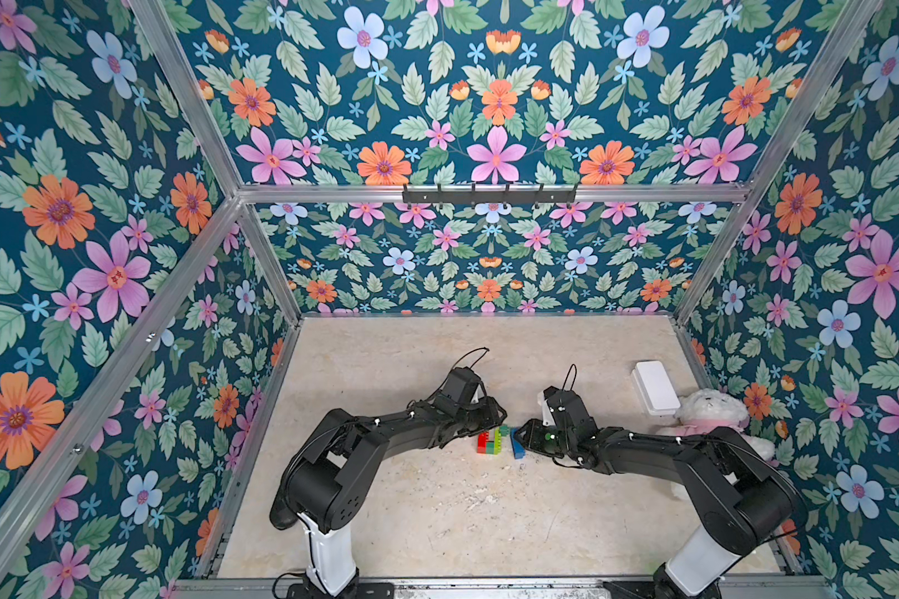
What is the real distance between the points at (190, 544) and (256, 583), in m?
0.17
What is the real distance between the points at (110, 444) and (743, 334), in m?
1.32
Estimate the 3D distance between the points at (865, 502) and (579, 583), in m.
0.51
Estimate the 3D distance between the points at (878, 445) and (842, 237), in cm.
37.1
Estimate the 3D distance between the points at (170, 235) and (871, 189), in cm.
125.1
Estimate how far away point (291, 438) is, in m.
0.97
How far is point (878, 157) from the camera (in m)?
0.67
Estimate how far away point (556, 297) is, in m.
1.22
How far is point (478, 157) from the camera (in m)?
0.89
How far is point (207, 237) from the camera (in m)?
0.83
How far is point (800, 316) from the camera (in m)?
0.83
